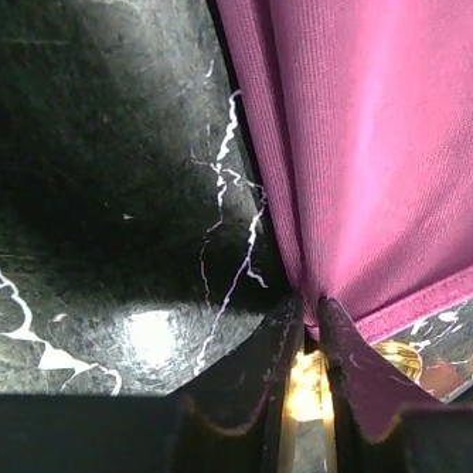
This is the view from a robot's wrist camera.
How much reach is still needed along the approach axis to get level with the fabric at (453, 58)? 37 mm or so.
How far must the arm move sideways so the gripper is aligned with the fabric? Around 35 mm right.
